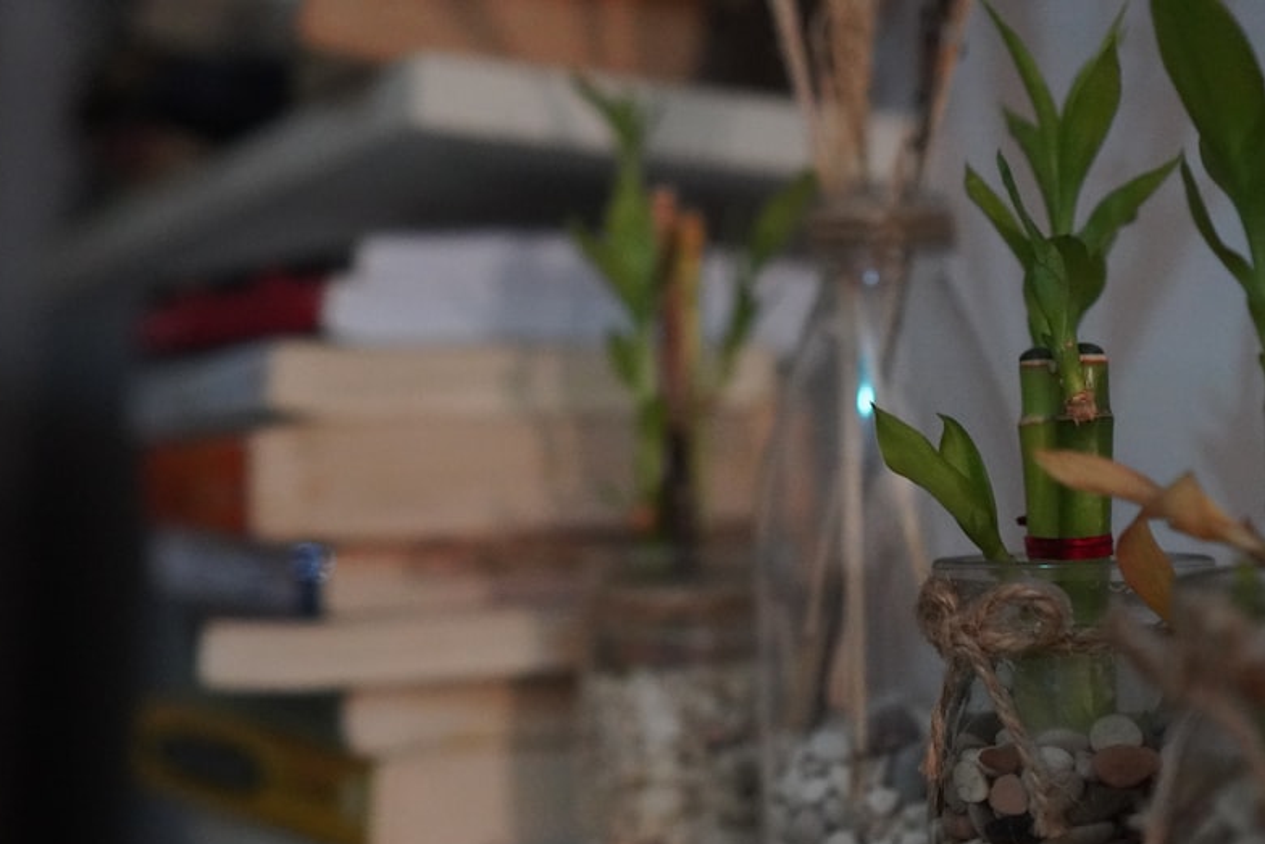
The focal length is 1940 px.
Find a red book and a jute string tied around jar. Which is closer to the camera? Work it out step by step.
Red book: pixel (233, 313), depth ≈ 78.4 cm
Jute string tied around jar: pixel (981, 654), depth ≈ 47.3 cm
Depths: 47.3 < 78.4
Closer: jute string tied around jar
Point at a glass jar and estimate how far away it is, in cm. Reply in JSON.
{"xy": [672, 727], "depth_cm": 64.2}
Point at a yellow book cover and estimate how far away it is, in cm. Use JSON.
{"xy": [355, 785], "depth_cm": 72.1}
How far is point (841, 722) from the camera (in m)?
0.567
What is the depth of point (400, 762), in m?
0.711
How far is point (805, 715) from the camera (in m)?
0.578
